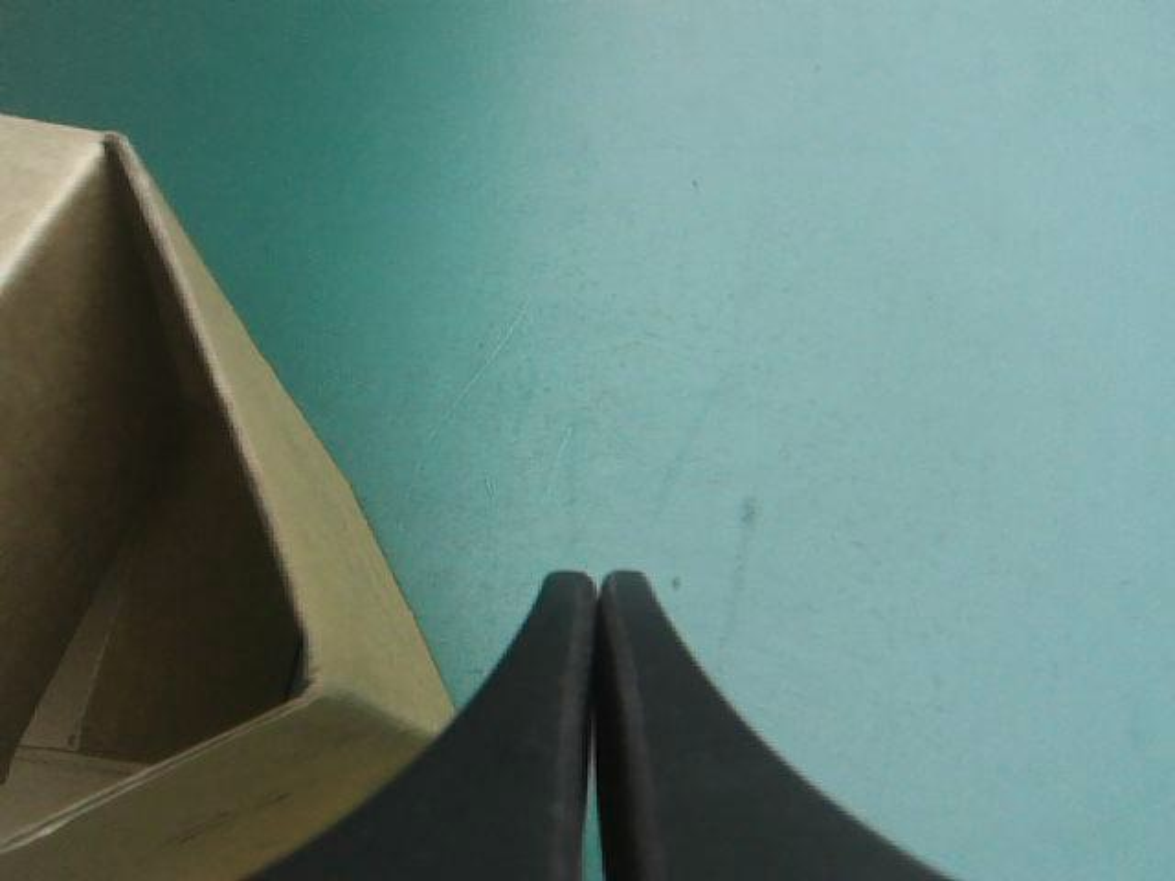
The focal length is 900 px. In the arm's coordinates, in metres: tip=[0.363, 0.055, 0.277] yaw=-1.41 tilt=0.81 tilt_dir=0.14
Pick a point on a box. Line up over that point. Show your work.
Box: at (217, 670)
Spot straight below the gripper: (572, 751)
Gap right in the picture ≈ -0.115 m
Gap up in the picture ≈ 0.022 m
Picture right, in the arm's axes = (cos(yaw), sin(yaw)) = (cos(-1.41), sin(-1.41)) = (0.160, -0.987)
Picture up, in the arm's axes = (-sin(yaw), cos(yaw)) = (0.987, 0.160)
Move = gap right * picture right + gap up * picture up = -0.115 * (0.160, -0.987) + 0.022 * (0.987, 0.160) = (0.003, 0.117) m
Goal = tip + move = (0.363, 0.055) + (0.003, 0.117) = (0.366, 0.172) m
Length of the move = sqrt(0.003^2 + 0.117^2) = 0.117 m
Already lined up (within 0.02 m)? 0.117 >= 0.02, so no
